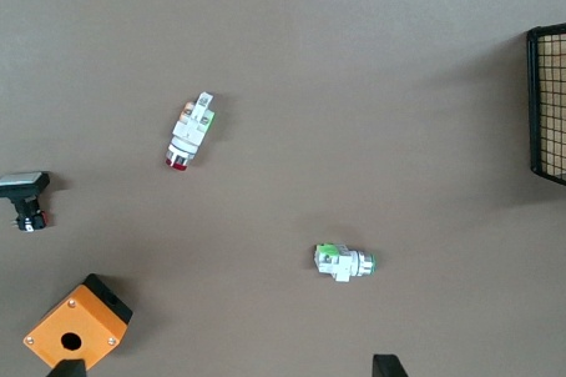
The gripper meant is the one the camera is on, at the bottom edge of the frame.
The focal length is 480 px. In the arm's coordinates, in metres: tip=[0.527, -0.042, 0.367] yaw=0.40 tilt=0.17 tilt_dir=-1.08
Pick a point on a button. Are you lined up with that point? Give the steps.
Button: pixel (192, 130)
Where the gripper would land: (248, 156)
Offset right in the image ≈ -0.055 m
Offset up in the image ≈ 0.034 m
Image right, in the arm's axes = (cos(yaw), sin(yaw)) = (cos(0.40), sin(0.40)) = (0.921, 0.389)
Image up, in the arm's axes = (-sin(yaw), cos(yaw)) = (-0.389, 0.921)
Move = offset right · image right + offset up · image up = -0.055 · (0.921, 0.389) + 0.034 · (-0.389, 0.921) = (-0.064, 0.010) m
New position = tip + move = (0.527, -0.042) + (-0.064, 0.010) = (0.463, -0.032) m
Distance to move = √((-0.064)² + 0.010²) = 0.065 m
Lined up (within 0.02 m)? 0.065 ≥ 0.02, so no
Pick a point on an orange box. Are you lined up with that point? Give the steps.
Orange box: pixel (77, 322)
Where the gripper would land: (248, 156)
Offset right in the image ≈ -0.180 m
Offset up in the image ≈ -0.158 m
Image right, in the arm's axes = (cos(yaw), sin(yaw)) = (cos(0.40), sin(0.40)) = (0.921, 0.389)
Image up, in the arm's axes = (-sin(yaw), cos(yaw)) = (-0.389, 0.921)
Move = offset right · image right + offset up · image up = -0.180 · (0.921, 0.389) + (-0.158) · (-0.389, 0.921) = (-0.104, -0.216) m
New position = tip + move = (0.527, -0.042) + (-0.104, -0.216) = (0.423, -0.258) m
Distance to move = √((-0.104)² + (-0.216)²) = 0.240 m
Lined up (within 0.02 m)? 0.240 ≥ 0.02, so no
